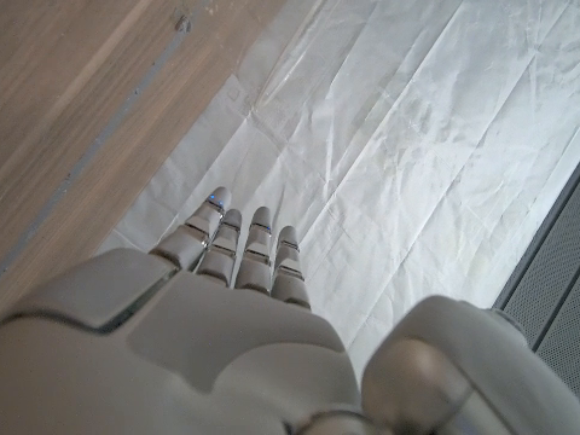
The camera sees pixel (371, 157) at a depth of 64.4 centimeters.
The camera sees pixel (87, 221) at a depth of 37.5 centimeters.
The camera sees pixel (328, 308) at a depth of 63.1 centimeters.
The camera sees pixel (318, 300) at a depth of 62.4 centimeters.
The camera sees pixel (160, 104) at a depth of 35.1 centimeters.
